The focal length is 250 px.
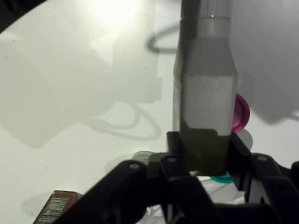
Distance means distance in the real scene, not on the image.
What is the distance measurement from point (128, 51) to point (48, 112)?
0.482 ft

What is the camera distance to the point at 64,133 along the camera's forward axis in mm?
372

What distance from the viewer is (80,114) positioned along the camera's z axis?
35.4 cm

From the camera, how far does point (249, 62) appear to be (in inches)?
11.64

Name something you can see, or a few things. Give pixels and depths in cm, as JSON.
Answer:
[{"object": "pale squarish bottle", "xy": [208, 95], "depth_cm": 14.4}]

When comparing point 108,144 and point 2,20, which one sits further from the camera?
point 108,144

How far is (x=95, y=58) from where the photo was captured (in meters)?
0.32

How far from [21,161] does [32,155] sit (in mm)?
24

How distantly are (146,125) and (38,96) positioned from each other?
15.2 cm

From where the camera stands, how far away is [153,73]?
1.036ft

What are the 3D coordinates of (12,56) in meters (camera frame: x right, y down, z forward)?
(-0.174, -0.071, 0.328)

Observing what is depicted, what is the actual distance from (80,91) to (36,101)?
68mm

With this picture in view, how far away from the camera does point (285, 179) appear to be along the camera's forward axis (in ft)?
0.33

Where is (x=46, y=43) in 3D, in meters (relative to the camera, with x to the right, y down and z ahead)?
(-0.126, -0.084, 0.315)

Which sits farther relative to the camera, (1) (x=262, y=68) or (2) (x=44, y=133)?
(2) (x=44, y=133)

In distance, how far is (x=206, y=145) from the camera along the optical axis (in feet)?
0.49

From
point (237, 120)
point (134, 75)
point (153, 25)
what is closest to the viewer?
point (237, 120)

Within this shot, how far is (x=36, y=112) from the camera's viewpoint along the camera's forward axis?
361mm
